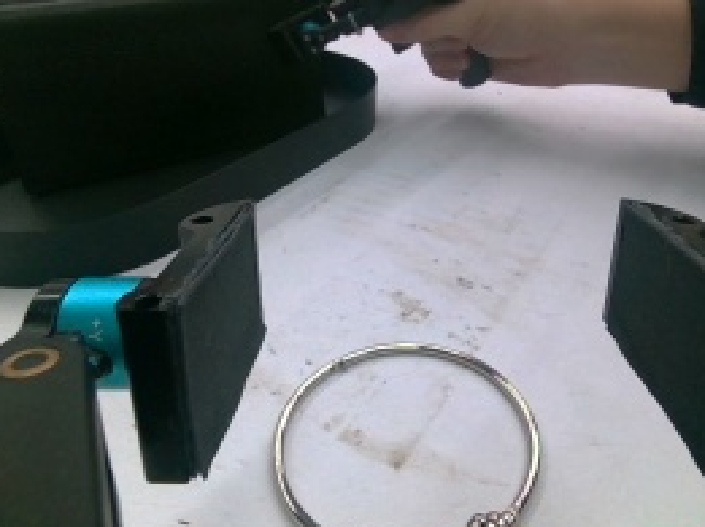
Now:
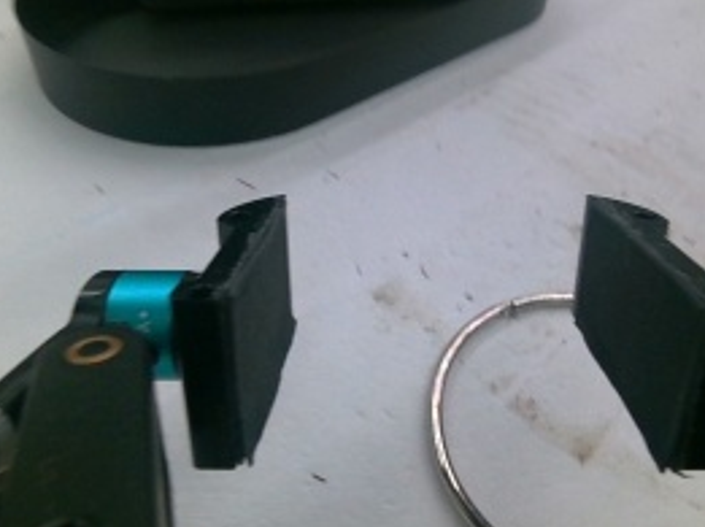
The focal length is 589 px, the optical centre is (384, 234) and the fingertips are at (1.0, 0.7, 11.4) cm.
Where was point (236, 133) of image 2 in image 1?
[109, 266]
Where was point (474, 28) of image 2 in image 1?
[315, 149]
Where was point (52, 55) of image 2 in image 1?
out of view
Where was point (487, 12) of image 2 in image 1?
[325, 134]
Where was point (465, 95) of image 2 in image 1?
[307, 205]
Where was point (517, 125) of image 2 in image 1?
[349, 222]
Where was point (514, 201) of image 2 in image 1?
[346, 281]
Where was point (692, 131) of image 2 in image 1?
[492, 203]
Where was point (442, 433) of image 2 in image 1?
[284, 468]
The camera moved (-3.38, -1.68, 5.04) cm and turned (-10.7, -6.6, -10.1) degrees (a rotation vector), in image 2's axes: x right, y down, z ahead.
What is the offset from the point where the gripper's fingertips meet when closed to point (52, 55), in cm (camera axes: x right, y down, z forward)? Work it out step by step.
Same point in image 1: out of view, so can't triangulate
Depth by eye ≈ 21.2 cm
Right of the camera ≈ -12.1 cm
Down from the camera ≈ -6.5 cm
Offset = (right, down, depth) - fingertips = (-12.1, -6.5, 21.2) - (1.0, 0.7, 11.4) = (-13.1, -7.2, 9.8) cm
If I closed now, would that point be between the fingertips? no
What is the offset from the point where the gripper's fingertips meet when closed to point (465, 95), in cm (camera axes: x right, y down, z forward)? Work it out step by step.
Same point in image 1: (307, 205)
Lens distortion: small
With the camera's turn undone = (307, 205) rotated by (10.7, 6.6, 10.1) degrees = (390, 86)
Parallax in x = 390 - 465 = -75 px
Pixels from centre = 390 - 384 = 6 px
Depth = (focal length × move right - pixels from centre × move ahead) / parallax = (589 × (-3.38) - 6 × 5.04) / (-75) = (-1990.82 - 30.24) / (-75) = -2021.06 / (-75) = 26.9 cm
Right of the camera = (x - centre x) × depth / focal length = (465 - 384) × 26.9 / 589 = 3.7 cm
Down from the camera = (y - centre y) × depth / focal length = (95 - 234) × 26.9 / 589 = -6.3 cm
Offset = (right, down, depth) - fingertips = (3.7, -6.3, 26.9) - (1.0, 0.7, 11.4) = (2.7, -7.0, 15.5) cm
If I closed now, would that point be between the fingertips? no
